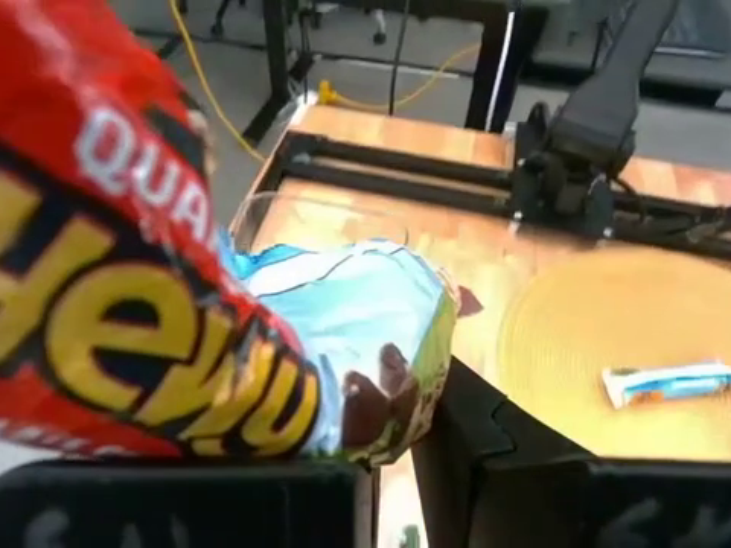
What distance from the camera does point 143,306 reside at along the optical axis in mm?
46

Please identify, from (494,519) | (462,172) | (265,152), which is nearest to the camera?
(494,519)

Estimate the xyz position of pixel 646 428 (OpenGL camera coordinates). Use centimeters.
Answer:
(26.0, -14.4, -46.7)

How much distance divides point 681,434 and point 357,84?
2.21 metres

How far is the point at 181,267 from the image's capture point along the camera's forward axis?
0.05 metres

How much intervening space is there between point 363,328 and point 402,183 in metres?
0.59

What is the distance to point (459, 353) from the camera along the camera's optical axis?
1.672 feet

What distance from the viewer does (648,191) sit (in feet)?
2.23

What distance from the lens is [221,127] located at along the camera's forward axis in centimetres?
210.4

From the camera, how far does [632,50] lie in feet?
1.64

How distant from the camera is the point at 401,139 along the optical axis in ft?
2.38

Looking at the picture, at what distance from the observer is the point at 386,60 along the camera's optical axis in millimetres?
2514

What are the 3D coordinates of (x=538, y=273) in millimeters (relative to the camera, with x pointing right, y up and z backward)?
(199, 1, -583)

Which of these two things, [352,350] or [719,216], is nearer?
[352,350]

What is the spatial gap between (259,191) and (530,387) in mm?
397

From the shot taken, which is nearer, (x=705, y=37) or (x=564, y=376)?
(x=564, y=376)

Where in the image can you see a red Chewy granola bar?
(76, 305)

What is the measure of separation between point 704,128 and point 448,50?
3.906 feet
